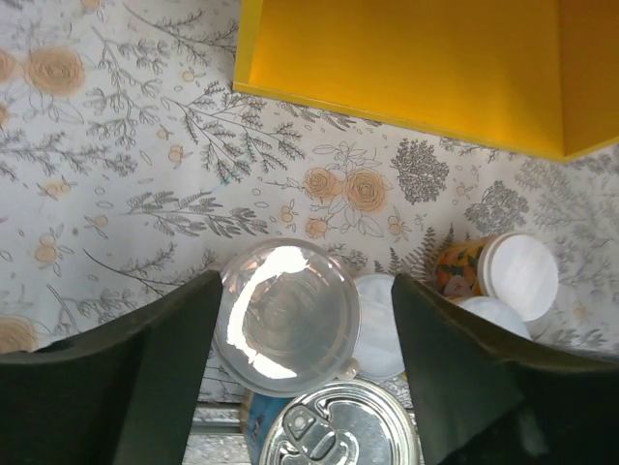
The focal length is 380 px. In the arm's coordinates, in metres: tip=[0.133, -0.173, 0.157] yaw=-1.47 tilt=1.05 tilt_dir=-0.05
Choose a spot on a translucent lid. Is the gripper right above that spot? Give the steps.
Translucent lid: at (286, 329)
Where the gripper would land: (295, 285)
Error right in the picture ≈ -0.003 m
Error up in the picture ≈ -0.019 m
Picture right, in the arm's axes = (cos(yaw), sin(yaw)) = (cos(-1.47), sin(-1.47)) = (0.101, -0.995)
Picture up, in the arm's axes = (-sin(yaw), cos(yaw)) = (0.995, 0.101)
Move = error right × picture right + error up × picture up = -0.003 × (0.101, -0.995) + (-0.019) × (0.995, 0.101) = (-0.019, 0.001) m
Goal = tip + move = (0.133, -0.173) + (-0.019, 0.001) = (0.114, -0.172) m
Distance to move = √((-0.019)² + 0.001²) = 0.019 m
Lined up (within 0.02 m)? 0.019 < 0.02, so yes
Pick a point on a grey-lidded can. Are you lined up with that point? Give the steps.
Grey-lidded can: at (349, 421)
Where the gripper would land: (295, 285)
Error right in the picture ≈ 0.036 m
Error up in the picture ≈ -0.068 m
Picture right, in the arm's axes = (cos(yaw), sin(yaw)) = (cos(-1.47), sin(-1.47)) = (0.101, -0.995)
Picture up, in the arm's axes = (-sin(yaw), cos(yaw)) = (0.995, 0.101)
Move = error right × picture right + error up × picture up = 0.036 × (0.101, -0.995) + (-0.068) × (0.995, 0.101) = (-0.064, -0.043) m
Goal = tip + move = (0.133, -0.173) + (-0.064, -0.043) = (0.069, -0.216) m
Distance to move = √((-0.064)² + (-0.043)²) = 0.077 m
Lined up (within 0.02 m)? 0.077 ≥ 0.02, so no
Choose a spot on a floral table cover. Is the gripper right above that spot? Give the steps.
Floral table cover: at (145, 171)
Where the gripper would land: (295, 285)
Error right in the picture ≈ -0.087 m
Error up in the picture ≈ 0.088 m
Picture right, in the arm's axes = (cos(yaw), sin(yaw)) = (cos(-1.47), sin(-1.47)) = (0.101, -0.995)
Picture up, in the arm's axes = (-sin(yaw), cos(yaw)) = (0.995, 0.101)
Move = error right × picture right + error up × picture up = -0.087 × (0.101, -0.995) + 0.088 × (0.995, 0.101) = (0.079, 0.095) m
Goal = tip + move = (0.133, -0.173) + (0.079, 0.095) = (0.212, -0.078) m
Distance to move = √(0.079² + 0.095²) = 0.124 m
Lined up (within 0.02 m)? 0.124 ≥ 0.02, so no
